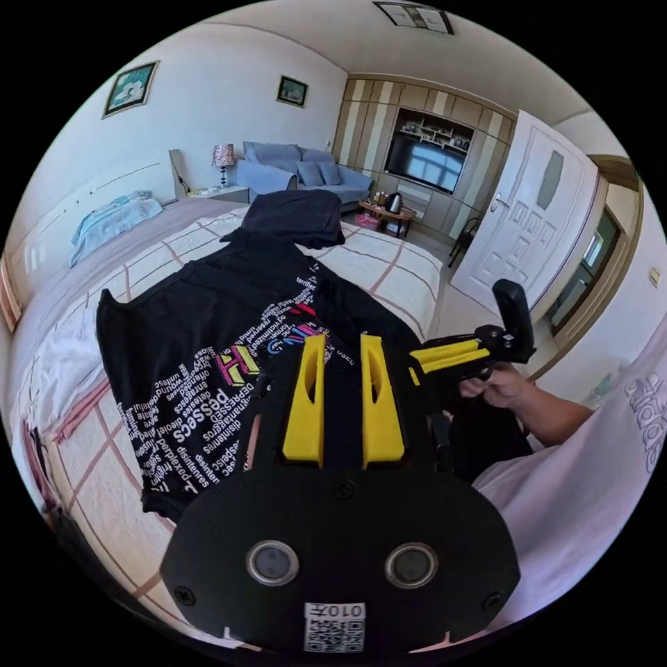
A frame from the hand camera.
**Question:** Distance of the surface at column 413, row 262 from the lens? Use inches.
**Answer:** Maybe 21.7 in.

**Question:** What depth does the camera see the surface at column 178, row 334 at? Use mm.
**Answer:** Depth: 262 mm.

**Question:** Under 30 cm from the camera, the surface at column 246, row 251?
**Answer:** no

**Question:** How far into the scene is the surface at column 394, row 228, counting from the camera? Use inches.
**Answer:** It's 77.1 in away.

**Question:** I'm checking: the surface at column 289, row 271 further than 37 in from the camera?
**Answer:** no

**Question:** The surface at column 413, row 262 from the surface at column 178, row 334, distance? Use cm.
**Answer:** roughly 62.7 cm

